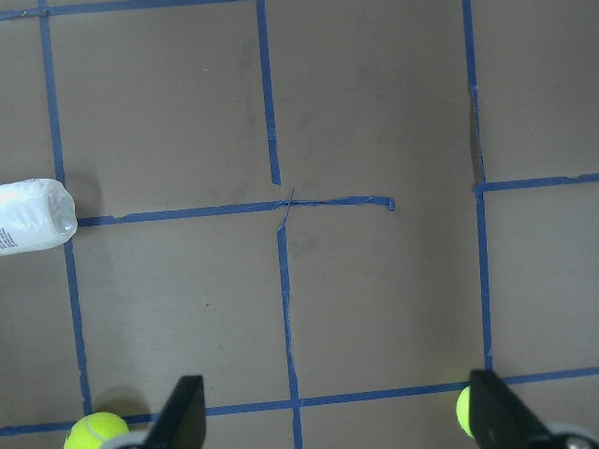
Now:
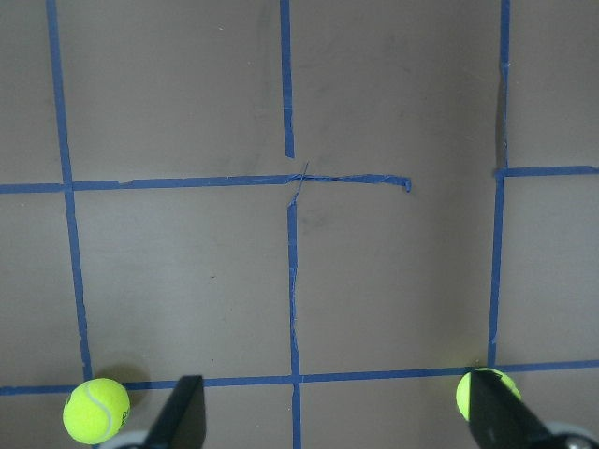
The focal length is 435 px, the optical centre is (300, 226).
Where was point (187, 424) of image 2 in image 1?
on the gripper
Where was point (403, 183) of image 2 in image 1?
[387, 203]
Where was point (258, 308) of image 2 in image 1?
[254, 333]
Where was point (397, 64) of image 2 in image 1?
[372, 92]
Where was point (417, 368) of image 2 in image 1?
[415, 385]
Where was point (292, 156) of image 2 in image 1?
[278, 183]
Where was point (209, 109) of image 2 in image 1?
[197, 144]
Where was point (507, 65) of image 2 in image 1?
[476, 88]
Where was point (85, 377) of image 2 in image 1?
[85, 412]
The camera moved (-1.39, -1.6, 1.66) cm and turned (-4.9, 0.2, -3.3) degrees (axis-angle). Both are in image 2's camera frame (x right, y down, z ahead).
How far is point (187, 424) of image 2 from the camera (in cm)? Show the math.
In image 1: it moves with the camera, so can't triangulate
Depth ≈ 12.5 cm
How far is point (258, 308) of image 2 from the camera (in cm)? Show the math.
In image 1: (254, 333)
Lens distortion: small
Corrected for the turn = (254, 333) rotated by (4.9, -0.2, 3.3) degrees = (248, 292)
Shift in y = 292 - 308 = -16 px
Pixels from centre = 292 - 226 = 66 px
Depth = (focal length × move down - pixels from centre × move ahead) / shift = (435 × (-1.6) - 66 × 1.66) / (-16) = (-696 - 109.56) / (-16) = -805.56 / (-16) = 50.3 cm
